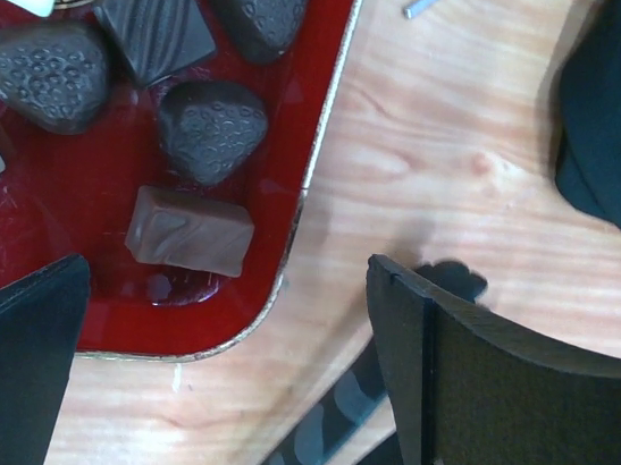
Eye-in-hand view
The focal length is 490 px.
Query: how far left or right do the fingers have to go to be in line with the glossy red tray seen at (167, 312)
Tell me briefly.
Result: About 2.0 cm to the left, I think.
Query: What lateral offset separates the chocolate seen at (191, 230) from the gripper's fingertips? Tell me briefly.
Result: Maybe 1.0 cm to the left.
